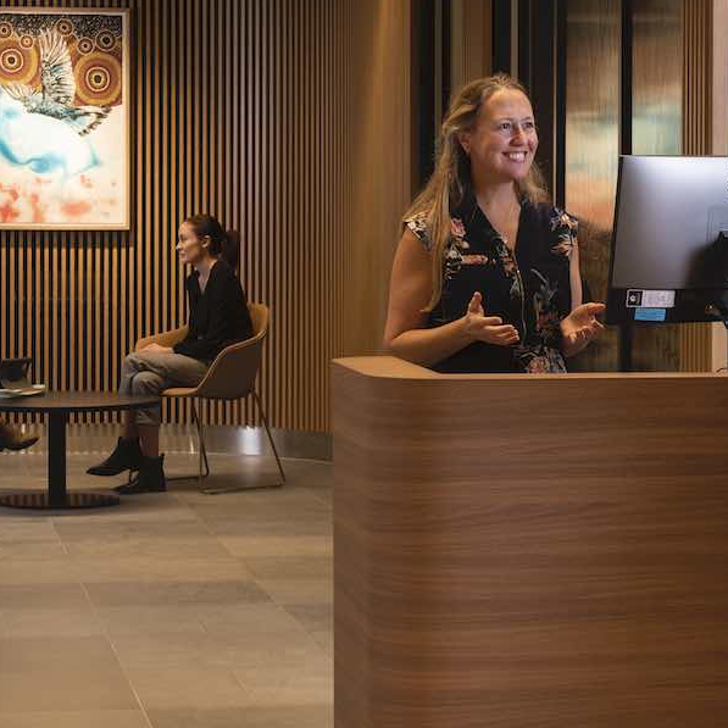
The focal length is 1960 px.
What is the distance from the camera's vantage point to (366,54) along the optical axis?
12.4 metres

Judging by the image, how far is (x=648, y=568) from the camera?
4180 mm

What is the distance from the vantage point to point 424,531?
13.5 feet

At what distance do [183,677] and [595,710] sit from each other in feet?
9.18

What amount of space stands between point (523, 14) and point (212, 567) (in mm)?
3133

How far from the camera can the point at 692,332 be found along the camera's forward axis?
280 inches

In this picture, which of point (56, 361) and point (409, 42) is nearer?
point (409, 42)

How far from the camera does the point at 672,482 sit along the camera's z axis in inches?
164

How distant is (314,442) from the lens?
13.4 m

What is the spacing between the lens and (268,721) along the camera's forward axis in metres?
6.09

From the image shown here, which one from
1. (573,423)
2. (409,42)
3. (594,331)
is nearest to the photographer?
(573,423)

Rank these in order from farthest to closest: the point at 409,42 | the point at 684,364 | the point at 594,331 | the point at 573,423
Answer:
the point at 409,42 > the point at 684,364 > the point at 594,331 > the point at 573,423

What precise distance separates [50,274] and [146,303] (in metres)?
0.69

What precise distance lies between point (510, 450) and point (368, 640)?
1.72 feet

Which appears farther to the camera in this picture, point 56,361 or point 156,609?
point 56,361

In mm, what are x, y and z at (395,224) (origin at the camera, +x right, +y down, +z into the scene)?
(191, -835, 11812)

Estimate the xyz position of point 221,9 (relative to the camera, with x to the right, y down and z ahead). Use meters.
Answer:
(-0.99, -2.46, 13.65)

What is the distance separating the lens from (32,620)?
7.71 m

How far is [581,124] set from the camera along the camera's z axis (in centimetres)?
889

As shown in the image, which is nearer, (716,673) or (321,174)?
(716,673)

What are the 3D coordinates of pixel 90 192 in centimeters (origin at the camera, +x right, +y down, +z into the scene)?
(-188, -119, 1362)

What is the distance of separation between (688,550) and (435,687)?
616mm

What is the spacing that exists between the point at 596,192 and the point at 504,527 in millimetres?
4823
